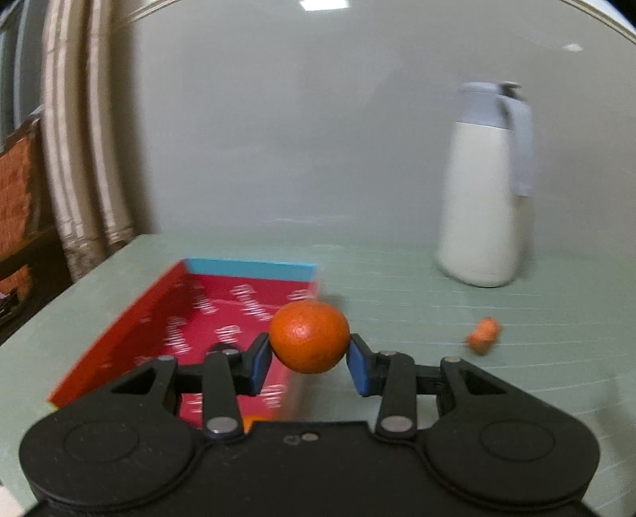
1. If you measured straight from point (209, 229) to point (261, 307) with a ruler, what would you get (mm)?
My estimate is 329 millimetres.
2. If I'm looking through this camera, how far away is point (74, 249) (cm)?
Looks like 51.8 centimetres.
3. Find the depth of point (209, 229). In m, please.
Roughly 0.594 metres.
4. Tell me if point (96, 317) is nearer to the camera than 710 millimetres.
yes
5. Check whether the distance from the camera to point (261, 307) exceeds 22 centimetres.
yes
